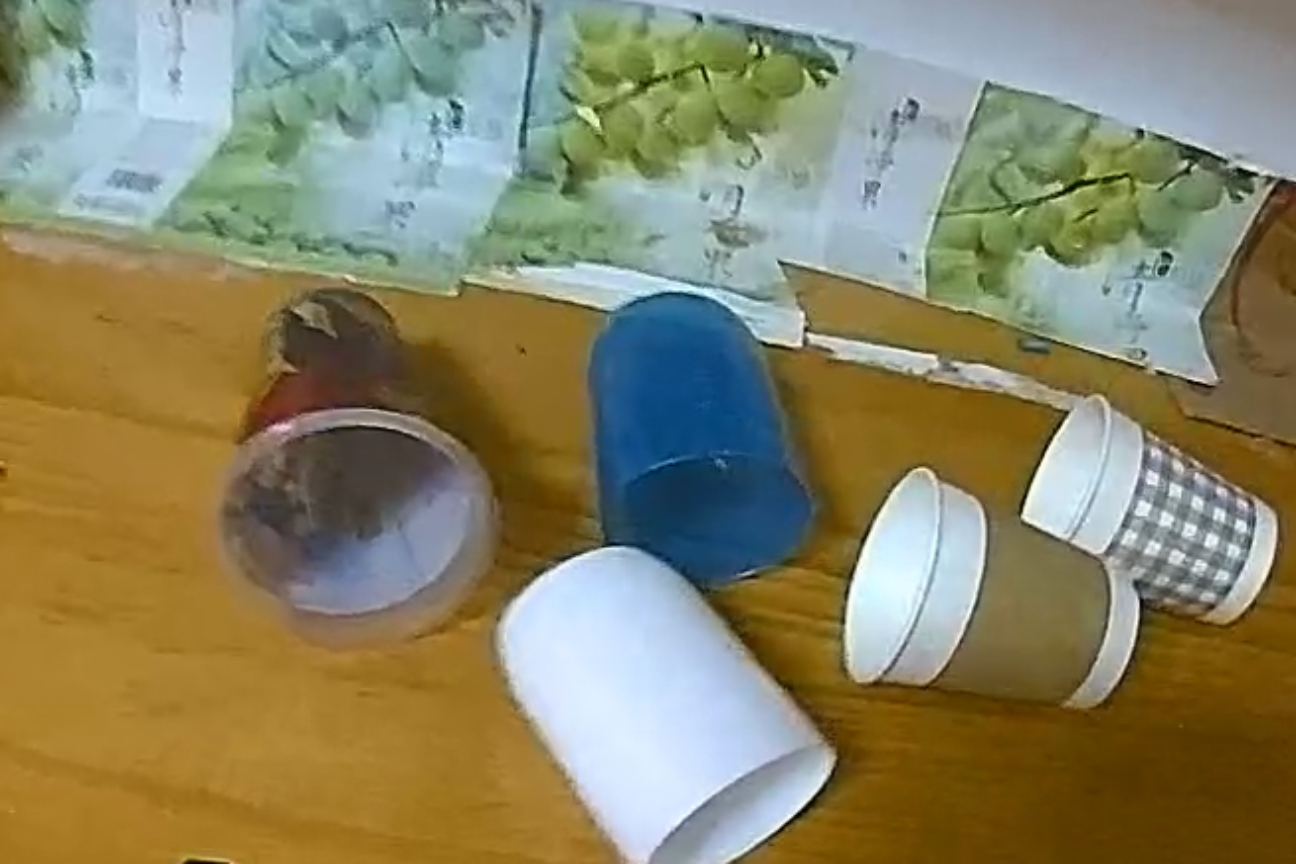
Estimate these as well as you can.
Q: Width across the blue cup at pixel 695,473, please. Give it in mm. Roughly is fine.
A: 64
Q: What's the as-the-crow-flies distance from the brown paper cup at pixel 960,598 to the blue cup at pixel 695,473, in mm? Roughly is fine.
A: 92
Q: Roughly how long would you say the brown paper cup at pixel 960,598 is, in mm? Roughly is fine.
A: 95
